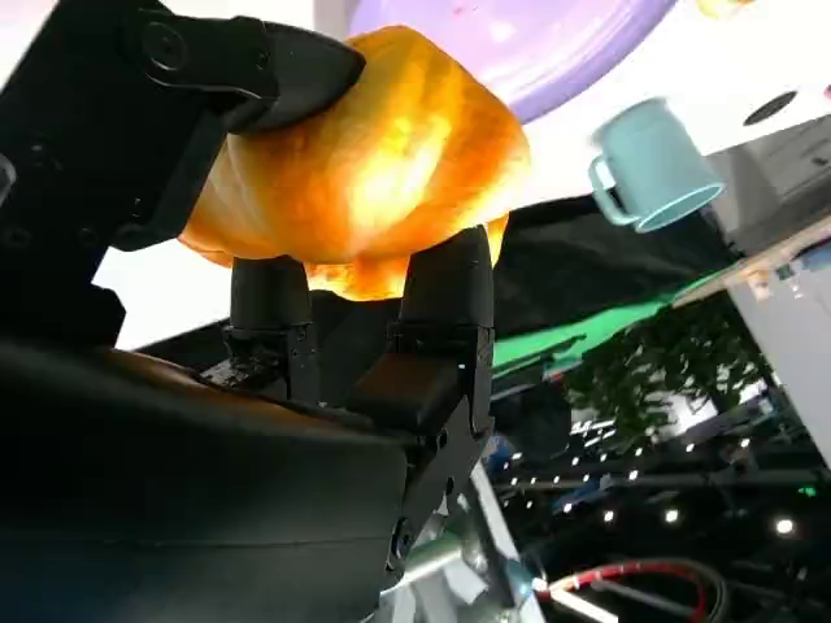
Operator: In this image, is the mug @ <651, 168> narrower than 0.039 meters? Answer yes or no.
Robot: No
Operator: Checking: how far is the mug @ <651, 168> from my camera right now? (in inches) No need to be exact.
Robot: 17
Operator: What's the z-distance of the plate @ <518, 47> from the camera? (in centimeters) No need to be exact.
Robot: 29
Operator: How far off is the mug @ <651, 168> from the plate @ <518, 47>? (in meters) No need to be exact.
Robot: 0.19
